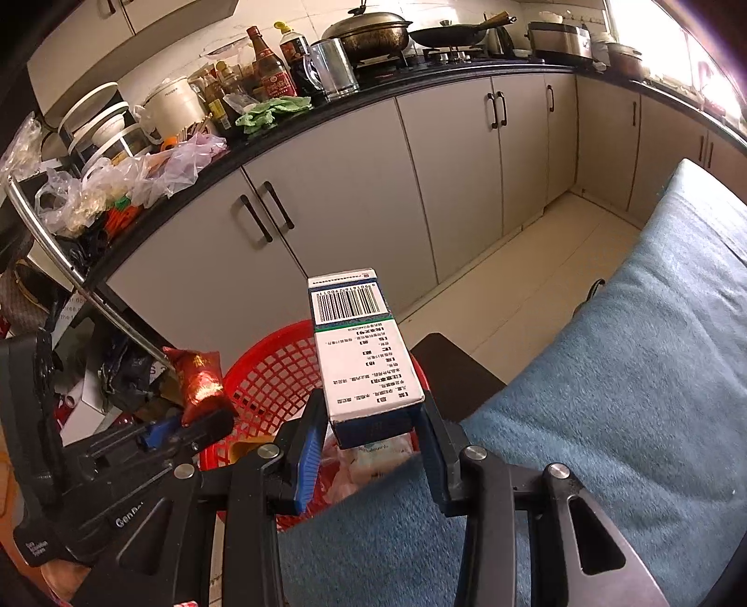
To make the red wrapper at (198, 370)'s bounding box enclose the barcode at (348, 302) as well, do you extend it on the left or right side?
Right

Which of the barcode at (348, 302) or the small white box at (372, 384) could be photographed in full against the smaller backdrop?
The barcode

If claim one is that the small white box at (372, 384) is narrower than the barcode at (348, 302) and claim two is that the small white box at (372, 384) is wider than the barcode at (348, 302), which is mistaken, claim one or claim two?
Claim one

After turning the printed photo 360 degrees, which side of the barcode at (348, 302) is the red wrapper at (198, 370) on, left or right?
Left

